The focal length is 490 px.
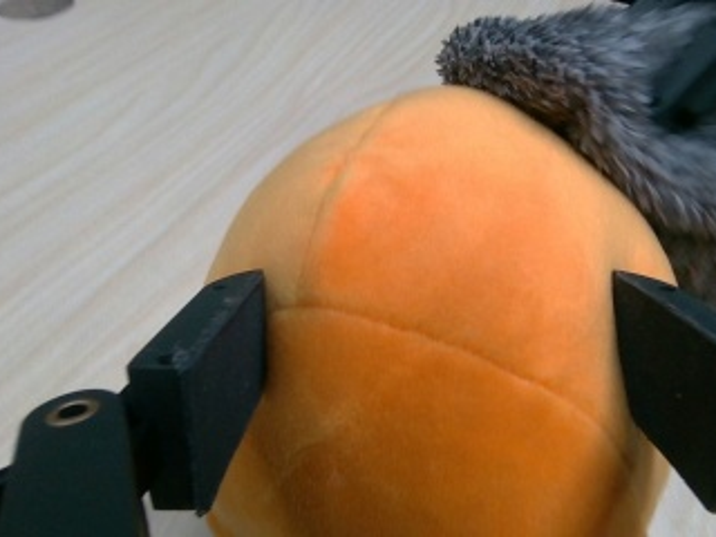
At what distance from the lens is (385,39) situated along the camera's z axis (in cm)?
33.6

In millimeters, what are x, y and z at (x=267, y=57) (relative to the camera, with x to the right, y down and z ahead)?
(-58, -136, 317)

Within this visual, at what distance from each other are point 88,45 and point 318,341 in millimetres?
328

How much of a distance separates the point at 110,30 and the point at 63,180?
15.3cm

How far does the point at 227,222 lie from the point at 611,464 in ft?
0.609

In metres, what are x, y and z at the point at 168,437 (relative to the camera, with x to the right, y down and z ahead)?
(-0.025, 0.022, 0.066)

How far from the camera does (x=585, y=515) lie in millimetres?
81

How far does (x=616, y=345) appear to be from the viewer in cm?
8.8

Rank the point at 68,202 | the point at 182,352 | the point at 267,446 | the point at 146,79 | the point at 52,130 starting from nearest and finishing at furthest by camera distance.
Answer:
the point at 182,352, the point at 267,446, the point at 68,202, the point at 52,130, the point at 146,79

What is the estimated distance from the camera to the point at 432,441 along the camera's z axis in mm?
82

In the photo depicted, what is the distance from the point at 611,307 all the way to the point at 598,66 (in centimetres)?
6.4

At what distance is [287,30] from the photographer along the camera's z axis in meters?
0.341

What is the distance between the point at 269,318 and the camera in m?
0.095

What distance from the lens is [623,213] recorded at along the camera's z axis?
9.7 centimetres

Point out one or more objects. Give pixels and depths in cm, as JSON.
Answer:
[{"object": "orange plush ball", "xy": [444, 256], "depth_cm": 8.6}, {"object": "grey cloth", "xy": [643, 124], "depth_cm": 11.6}]

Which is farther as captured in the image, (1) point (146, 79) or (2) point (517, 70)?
(1) point (146, 79)

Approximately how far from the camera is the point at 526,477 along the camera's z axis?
0.080 metres

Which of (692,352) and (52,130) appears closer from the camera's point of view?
(692,352)
